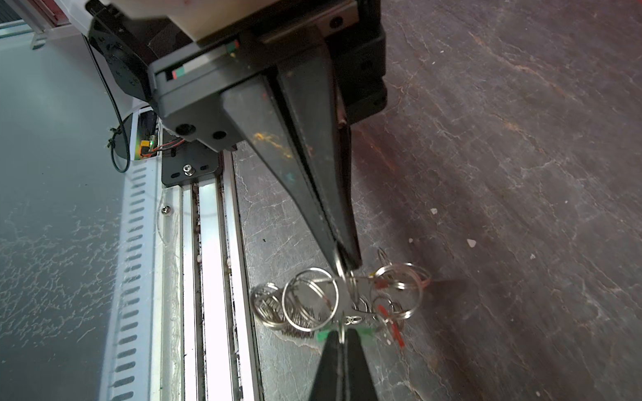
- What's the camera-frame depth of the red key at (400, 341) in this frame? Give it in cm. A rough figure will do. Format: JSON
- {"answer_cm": 22}
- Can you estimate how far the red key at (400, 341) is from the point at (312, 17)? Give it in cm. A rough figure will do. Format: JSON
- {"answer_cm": 22}
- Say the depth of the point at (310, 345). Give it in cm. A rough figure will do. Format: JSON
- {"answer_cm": 26}
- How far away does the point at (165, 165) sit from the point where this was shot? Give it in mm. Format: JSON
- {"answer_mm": 355}
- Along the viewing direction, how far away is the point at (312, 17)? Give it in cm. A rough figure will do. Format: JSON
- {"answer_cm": 11}
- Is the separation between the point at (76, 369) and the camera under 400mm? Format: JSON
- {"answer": true}
